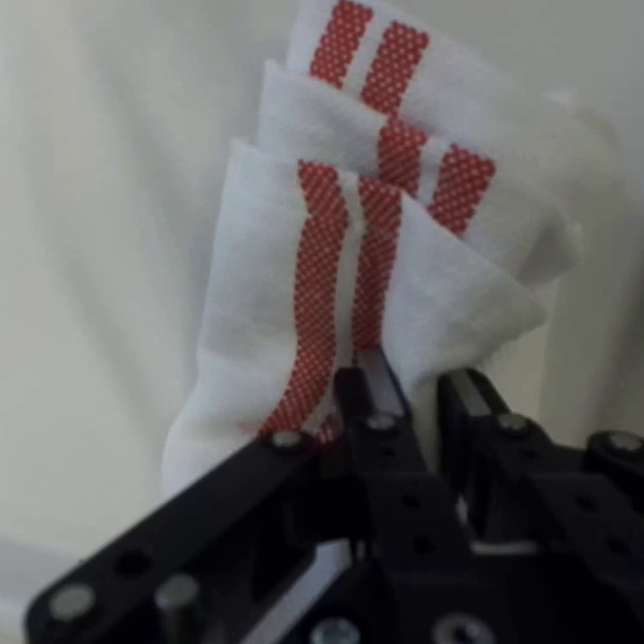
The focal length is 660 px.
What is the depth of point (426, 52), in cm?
14.2
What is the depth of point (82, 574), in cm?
8.7
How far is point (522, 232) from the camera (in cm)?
14.0
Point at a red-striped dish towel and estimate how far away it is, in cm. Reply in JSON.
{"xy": [411, 180], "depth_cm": 14.4}
